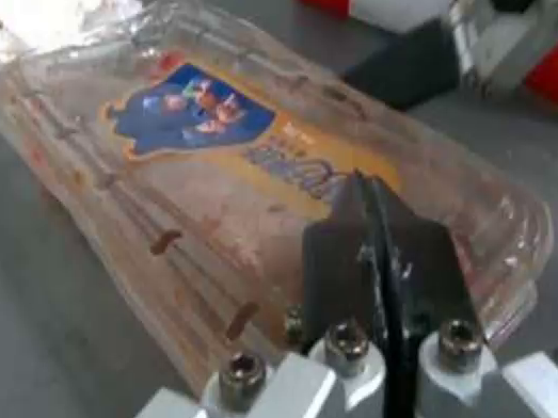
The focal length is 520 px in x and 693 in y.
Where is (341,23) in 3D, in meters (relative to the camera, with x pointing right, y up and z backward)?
(0.047, 0.101, -0.374)

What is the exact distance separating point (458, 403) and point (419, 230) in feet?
0.14

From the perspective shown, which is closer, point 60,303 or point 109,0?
point 60,303

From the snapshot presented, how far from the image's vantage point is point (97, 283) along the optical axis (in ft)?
0.61

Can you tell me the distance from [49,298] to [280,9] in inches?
10.59

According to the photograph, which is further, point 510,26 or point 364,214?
point 510,26

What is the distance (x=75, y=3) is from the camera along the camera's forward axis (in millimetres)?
304

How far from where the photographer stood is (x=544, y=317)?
174mm

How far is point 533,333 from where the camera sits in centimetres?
17.1

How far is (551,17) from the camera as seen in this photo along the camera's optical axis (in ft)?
0.49

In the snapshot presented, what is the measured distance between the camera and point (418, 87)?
193 millimetres

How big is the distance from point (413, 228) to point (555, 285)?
9.1 cm

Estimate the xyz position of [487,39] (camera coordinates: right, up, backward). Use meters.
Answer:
(0.068, 0.042, -0.164)

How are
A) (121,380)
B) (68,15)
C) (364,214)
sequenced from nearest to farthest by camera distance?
(364,214)
(121,380)
(68,15)

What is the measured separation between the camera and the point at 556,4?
0.14 meters

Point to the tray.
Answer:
(237, 146)

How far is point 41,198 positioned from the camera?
222 mm

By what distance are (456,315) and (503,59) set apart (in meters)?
0.09
